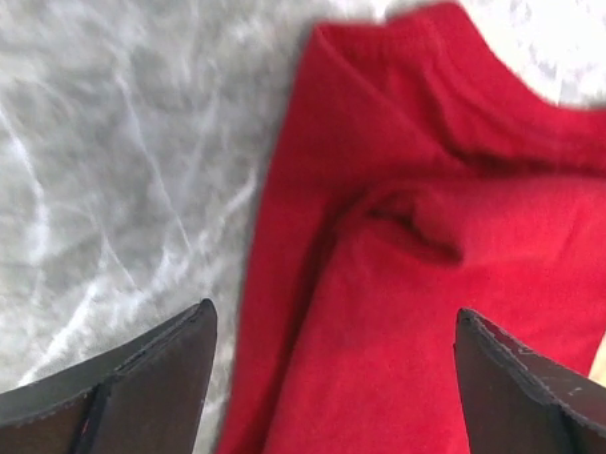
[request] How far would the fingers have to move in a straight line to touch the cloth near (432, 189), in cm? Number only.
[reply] 7.0
